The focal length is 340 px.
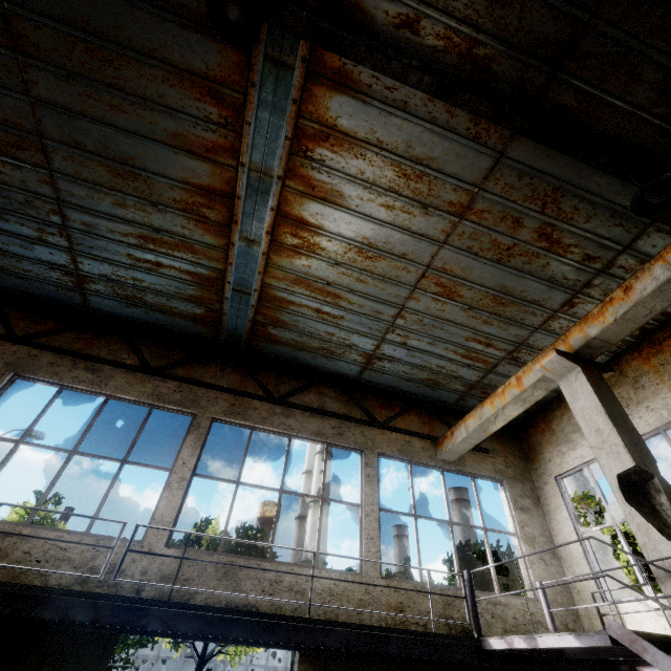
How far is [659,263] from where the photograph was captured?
484 cm

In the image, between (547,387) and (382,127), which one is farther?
(547,387)

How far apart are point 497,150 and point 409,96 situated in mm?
1634

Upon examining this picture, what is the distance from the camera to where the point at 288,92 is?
502 centimetres

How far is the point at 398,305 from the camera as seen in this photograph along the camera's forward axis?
25.2 feet

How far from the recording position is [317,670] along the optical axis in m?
5.45

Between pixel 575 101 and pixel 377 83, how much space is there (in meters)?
2.83

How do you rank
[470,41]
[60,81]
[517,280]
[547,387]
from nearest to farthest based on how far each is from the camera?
[470,41] → [60,81] → [547,387] → [517,280]

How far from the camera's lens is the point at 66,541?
3672mm

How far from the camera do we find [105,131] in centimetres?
551

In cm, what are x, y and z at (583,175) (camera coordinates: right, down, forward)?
(404, -260, 546)

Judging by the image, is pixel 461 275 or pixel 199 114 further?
pixel 461 275

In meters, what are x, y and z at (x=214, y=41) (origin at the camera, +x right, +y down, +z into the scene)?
(-1.68, -4.07, 4.64)

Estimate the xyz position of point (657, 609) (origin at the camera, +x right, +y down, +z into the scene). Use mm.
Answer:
(4091, 3479, 4258)

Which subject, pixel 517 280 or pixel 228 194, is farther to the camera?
pixel 517 280

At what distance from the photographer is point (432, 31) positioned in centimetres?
442

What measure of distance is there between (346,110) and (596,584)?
10.6m

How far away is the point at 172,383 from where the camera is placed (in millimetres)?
7934

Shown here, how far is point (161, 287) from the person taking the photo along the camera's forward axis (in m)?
7.80

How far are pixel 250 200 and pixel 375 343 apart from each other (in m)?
4.44

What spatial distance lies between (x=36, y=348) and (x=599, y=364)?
37.4ft

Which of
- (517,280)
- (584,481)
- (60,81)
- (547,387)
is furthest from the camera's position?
(584,481)

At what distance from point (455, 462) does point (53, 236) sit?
10759mm
